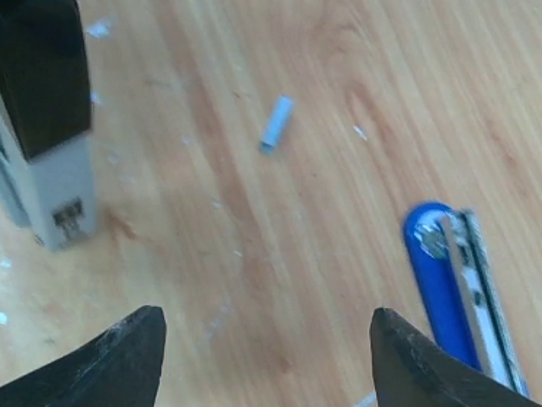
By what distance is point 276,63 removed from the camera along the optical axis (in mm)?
346

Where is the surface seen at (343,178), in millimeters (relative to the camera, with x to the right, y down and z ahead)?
(43, -14, 330)

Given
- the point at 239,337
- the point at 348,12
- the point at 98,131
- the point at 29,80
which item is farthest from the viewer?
the point at 348,12

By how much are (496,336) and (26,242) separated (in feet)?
0.805

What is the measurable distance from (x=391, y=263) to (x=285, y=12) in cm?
16.8

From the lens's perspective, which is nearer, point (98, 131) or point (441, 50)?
point (98, 131)

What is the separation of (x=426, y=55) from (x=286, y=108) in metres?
0.110

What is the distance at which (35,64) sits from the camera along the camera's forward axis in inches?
6.21

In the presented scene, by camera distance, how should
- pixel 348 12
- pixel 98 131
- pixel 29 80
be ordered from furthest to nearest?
pixel 348 12 → pixel 98 131 → pixel 29 80

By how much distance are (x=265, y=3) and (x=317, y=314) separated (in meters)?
0.193

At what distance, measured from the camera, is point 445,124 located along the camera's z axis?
35.5 centimetres

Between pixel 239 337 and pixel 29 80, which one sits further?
pixel 239 337

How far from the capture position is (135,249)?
0.294 meters

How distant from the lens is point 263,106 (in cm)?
33.4

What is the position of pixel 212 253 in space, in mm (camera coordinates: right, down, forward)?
(-31, 27, 301)

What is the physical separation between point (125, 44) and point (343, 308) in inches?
7.58

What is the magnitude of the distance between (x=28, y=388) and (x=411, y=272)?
10.17 inches

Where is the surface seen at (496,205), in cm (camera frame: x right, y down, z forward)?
(13.9, 0.2, 34.4)

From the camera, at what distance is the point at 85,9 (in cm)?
33.2

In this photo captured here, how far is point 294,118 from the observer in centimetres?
33.6

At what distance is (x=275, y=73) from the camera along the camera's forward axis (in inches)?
13.51

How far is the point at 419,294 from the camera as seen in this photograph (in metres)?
0.316
